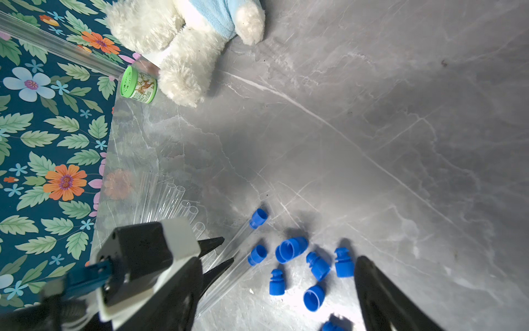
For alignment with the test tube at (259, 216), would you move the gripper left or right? Left
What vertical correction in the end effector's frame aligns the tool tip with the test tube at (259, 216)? 5.7 cm down
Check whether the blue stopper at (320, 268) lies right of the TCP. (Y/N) Y
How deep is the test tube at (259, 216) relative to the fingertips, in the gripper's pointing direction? 9.8 cm
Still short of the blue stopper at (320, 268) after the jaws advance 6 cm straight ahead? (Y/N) N
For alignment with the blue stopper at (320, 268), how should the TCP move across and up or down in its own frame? 4.1 cm right; 6.3 cm down
